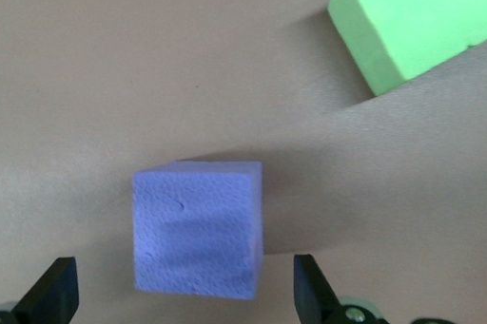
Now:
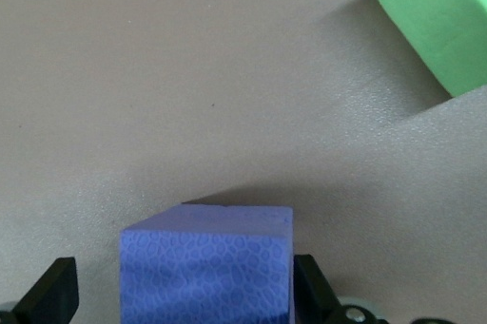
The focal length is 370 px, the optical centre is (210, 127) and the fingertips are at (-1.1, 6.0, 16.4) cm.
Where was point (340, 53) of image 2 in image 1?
[298, 55]
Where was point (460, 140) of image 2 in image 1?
[378, 128]
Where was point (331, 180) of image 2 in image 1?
[281, 151]
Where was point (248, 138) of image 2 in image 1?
[222, 114]
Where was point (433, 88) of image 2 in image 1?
[363, 88]
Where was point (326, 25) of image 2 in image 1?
[289, 31]
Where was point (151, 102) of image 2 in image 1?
[148, 79]
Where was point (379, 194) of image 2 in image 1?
[316, 164]
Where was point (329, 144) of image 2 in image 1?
[283, 124]
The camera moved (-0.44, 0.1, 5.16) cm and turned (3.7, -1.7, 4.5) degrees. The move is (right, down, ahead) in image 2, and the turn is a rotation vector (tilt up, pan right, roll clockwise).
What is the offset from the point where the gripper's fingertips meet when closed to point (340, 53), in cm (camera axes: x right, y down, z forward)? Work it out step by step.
In image 1: (298, 55)
Lens distortion: small
Corrected for the turn = (298, 55) rotated by (-3.7, 1.7, -4.5) degrees = (304, 72)
Shift in x = 304 - 340 = -36 px
Pixels from centre = 304 - 210 = 94 px
Depth = (focal length * move right - pixels from centre * move ahead) / shift = (370 * (-0.44) - 94 * 5.16) / (-36) = (-162.8 - 485.04) / (-36) = -647.84 / (-36) = 18.0 cm
Right of the camera = (x - centre x) * depth / focal length = (340 - 210) * 18.0 / 370 = 6.3 cm
Down from the camera = (y - centre y) * depth / focal length = (53 - 127) * 18.0 / 370 = -3.6 cm
Offset = (right, down, depth) - fingertips = (6.3, -3.6, 18.0) - (-1.1, 6.0, 16.4) = (7.4, -9.6, 1.6) cm
Between the fingers? no
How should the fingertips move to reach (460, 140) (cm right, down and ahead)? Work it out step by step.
In image 1: (378, 128)
Lens distortion: small
Corrected for the turn = (378, 128) rotated by (-3.7, 1.7, -4.5) degrees = (392, 138)
Shift in x = 392 - 460 = -68 px
Pixels from centre = 392 - 210 = 182 px
Depth = (focal length * move right - pixels from centre * move ahead) / shift = (370 * (-0.44) - 182 * 5.16) / (-68) = (-162.8 - 939.12) / (-68) = -1101.92 / (-68) = 16.2 cm
Right of the camera ≈ 11.1 cm
Down from the camera ≈ 0.5 cm
Offset = (right, down, depth) - fingertips = (11.1, 0.5, 16.2) - (-1.1, 6.0, 16.4) = (12.2, -5.5, -0.2) cm
Between the fingers? no
